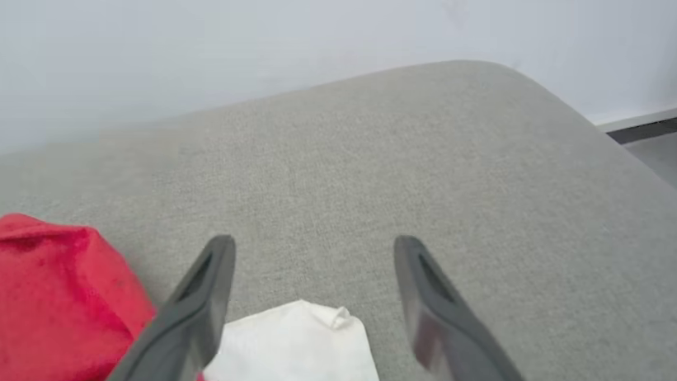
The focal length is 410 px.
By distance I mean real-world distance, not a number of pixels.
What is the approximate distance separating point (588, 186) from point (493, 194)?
0.225 feet

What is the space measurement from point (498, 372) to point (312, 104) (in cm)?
36.6

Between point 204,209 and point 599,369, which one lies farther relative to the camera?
point 204,209

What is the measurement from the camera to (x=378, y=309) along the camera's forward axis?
0.222 meters

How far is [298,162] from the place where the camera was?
32.8cm

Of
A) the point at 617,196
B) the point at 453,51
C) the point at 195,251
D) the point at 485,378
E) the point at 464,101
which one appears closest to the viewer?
the point at 485,378

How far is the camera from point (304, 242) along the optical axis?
0.854 feet

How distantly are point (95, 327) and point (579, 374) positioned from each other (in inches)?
9.50

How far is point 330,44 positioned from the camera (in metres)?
0.603

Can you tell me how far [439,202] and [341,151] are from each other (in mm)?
94

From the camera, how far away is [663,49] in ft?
2.454

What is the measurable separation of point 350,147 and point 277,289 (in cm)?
15.0

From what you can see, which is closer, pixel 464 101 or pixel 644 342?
pixel 644 342

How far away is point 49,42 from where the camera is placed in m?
0.508

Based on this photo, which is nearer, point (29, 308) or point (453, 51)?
point (29, 308)

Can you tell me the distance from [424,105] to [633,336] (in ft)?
0.820

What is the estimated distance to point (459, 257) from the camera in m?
0.247

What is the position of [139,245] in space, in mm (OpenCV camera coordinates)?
(-137, 37, 266)

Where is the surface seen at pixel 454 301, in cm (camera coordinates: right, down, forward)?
(2.5, 2.4, 8.7)

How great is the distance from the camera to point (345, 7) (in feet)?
1.900

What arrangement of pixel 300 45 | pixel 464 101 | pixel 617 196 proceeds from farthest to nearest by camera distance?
pixel 300 45, pixel 464 101, pixel 617 196

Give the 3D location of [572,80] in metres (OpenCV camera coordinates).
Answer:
(0.409, -0.192, 0.742)

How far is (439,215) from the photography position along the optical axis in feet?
0.902
